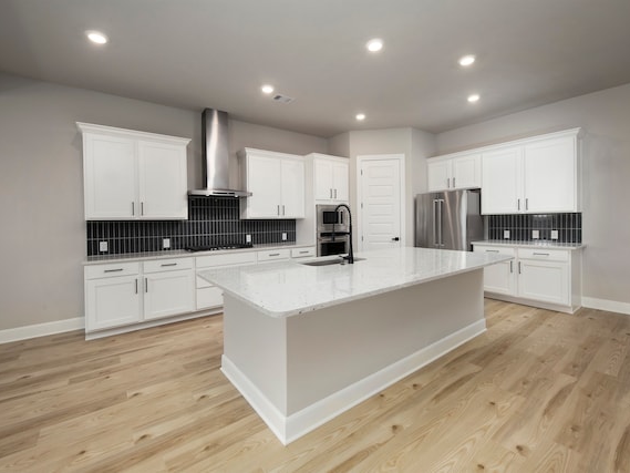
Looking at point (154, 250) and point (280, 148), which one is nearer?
point (154, 250)

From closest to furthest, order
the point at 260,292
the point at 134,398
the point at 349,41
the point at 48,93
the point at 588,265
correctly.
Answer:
the point at 260,292 < the point at 134,398 < the point at 349,41 < the point at 48,93 < the point at 588,265

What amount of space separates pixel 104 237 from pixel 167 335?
4.73 feet

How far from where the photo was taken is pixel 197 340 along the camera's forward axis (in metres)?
3.13

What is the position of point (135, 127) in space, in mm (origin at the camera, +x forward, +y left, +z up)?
(3838, 2266, 1373)

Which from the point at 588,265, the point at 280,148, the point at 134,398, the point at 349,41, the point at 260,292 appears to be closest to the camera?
the point at 260,292

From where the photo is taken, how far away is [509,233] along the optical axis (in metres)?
4.69

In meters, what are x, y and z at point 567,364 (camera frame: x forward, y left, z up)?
(2.48, -2.07, -1.05)

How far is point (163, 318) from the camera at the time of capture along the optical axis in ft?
11.8

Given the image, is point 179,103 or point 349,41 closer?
point 349,41

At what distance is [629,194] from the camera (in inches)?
144

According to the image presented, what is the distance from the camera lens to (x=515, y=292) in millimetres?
4139

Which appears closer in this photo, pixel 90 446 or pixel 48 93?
pixel 90 446

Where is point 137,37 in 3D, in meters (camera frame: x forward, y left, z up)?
(2.55, 1.49, 1.67)

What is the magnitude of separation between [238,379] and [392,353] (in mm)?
1162

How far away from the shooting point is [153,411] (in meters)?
1.97

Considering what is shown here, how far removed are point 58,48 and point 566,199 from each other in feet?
18.8

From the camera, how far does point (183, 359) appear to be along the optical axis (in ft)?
8.86

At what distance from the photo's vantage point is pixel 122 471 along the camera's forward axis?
149 cm

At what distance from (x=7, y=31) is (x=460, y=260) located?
4.20 meters

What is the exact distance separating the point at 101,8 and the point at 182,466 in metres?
3.03

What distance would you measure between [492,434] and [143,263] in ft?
11.4

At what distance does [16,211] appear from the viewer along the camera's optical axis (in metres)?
3.21
